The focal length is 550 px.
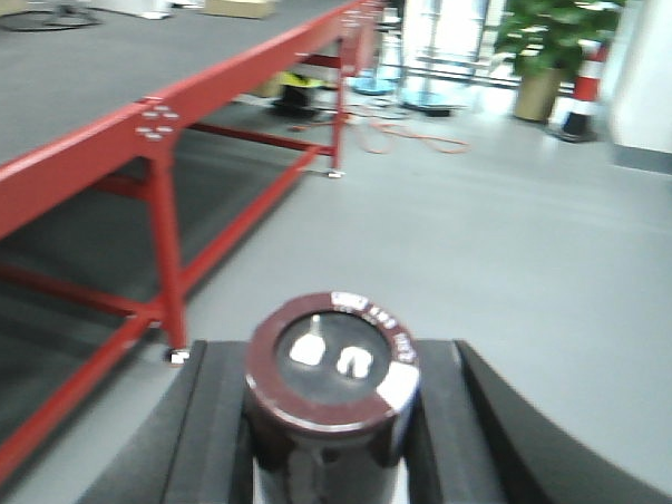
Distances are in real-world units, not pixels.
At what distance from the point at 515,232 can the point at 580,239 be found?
0.821 ft

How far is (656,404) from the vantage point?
153.7 cm

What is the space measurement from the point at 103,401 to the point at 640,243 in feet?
6.593

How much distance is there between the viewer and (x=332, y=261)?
2.021m

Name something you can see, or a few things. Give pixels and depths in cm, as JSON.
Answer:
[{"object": "cylindrical capacitor", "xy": [332, 366], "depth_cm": 9.7}]

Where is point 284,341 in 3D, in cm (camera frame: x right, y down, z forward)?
(-0.9, 1.6, 10.0)

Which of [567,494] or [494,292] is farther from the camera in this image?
[494,292]

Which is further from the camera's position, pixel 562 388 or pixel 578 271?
pixel 578 271

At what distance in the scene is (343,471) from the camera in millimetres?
95

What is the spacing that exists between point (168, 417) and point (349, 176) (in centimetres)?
254.4

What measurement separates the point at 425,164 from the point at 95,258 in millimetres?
1601

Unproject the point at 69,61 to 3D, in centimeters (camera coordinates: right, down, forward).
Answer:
(-68.4, -48.9, 140.2)

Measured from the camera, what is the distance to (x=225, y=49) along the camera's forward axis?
1591 millimetres

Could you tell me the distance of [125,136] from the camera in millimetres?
1145

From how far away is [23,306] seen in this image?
172.9cm

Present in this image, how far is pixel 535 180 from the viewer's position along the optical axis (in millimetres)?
2658

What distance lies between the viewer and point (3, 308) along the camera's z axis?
5.626 ft

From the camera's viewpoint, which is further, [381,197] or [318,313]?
[381,197]
